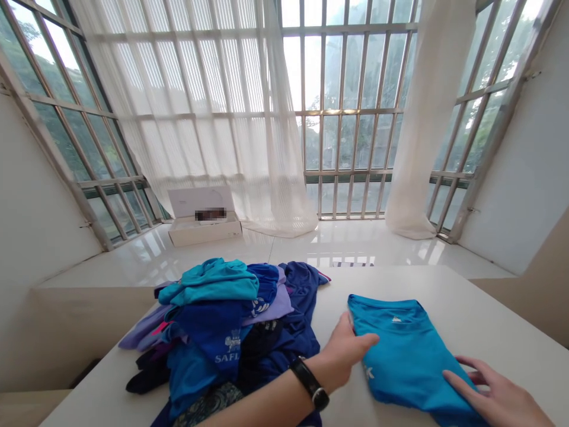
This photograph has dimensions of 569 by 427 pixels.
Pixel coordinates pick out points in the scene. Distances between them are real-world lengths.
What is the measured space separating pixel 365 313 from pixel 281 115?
3.706 feet

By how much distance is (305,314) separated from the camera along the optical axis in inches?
17.32

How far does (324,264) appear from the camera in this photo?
1516 millimetres

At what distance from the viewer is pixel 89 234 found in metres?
0.98

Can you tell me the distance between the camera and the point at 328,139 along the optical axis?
106.7 centimetres

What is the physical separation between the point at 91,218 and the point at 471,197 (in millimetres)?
1799

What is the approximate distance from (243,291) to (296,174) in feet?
2.85

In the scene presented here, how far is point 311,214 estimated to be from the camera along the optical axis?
3.829 ft

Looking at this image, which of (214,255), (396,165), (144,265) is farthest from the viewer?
(214,255)

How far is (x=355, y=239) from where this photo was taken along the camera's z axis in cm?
134.3

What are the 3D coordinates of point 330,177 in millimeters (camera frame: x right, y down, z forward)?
(295, -301, 1150)

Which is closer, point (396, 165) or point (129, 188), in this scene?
point (396, 165)

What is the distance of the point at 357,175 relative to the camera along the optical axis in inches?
44.55

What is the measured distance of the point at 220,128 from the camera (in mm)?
1034

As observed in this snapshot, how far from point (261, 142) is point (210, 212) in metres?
0.65

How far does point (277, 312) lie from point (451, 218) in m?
1.01

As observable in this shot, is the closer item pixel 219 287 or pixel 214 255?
pixel 219 287

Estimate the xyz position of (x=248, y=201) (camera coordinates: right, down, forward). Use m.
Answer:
(-0.225, -0.100, 1.207)

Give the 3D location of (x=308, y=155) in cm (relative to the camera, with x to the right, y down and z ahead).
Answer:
(15.6, -47.8, 113.8)

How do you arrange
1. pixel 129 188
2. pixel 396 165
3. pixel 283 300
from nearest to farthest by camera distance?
pixel 283 300, pixel 396 165, pixel 129 188

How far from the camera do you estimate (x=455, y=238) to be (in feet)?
2.79

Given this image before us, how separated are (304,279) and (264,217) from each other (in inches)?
27.24

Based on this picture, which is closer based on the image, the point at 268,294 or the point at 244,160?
the point at 268,294
